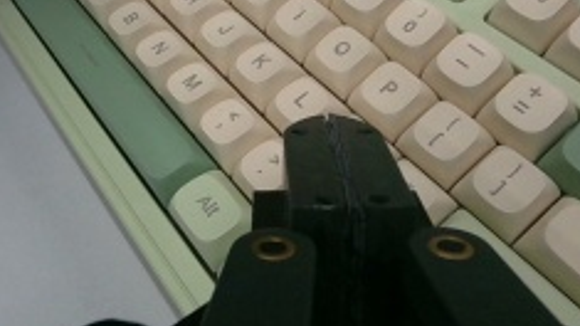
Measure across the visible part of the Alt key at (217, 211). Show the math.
Actual size ≈ 1.6 cm
Endpoints: (188, 236), (238, 195)
Size in the image = √((238 - 188)² + (236 - 195)²) = 65 px
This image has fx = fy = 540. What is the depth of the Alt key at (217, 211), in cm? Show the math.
Depth = focal length · actual size / size in the image = 540 · 1.6 / 65 = 13.3 cm
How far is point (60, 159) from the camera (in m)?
0.187
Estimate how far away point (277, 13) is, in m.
0.164
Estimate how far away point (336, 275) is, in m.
0.077
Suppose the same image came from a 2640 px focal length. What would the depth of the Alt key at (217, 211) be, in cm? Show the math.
Depth = focal length · actual size / size in the image = 2640 · 1.6 / 65 = 65.0 cm
